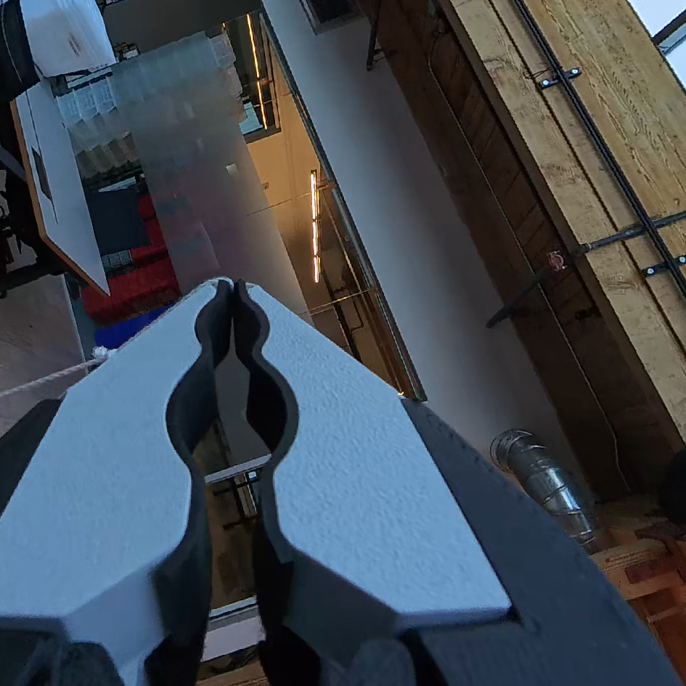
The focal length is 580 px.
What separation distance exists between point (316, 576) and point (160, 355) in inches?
1.97

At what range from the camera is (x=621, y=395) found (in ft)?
13.408

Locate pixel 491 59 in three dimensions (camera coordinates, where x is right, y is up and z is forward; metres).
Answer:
(0.797, 1.618, 3.538)

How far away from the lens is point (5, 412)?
290.9 centimetres

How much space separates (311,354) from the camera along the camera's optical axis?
0.106m

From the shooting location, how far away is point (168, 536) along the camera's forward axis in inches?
2.76

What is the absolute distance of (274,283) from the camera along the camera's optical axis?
15.141 feet

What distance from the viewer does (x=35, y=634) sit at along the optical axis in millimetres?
58

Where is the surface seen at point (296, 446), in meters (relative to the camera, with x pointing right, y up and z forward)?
(-0.008, -0.015, 0.086)

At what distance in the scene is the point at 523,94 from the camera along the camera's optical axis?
3.491 m

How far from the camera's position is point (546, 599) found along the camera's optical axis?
71mm

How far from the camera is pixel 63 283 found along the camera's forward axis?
4.551 m

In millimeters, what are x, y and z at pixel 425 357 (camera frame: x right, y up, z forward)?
(542, -111, 4465)
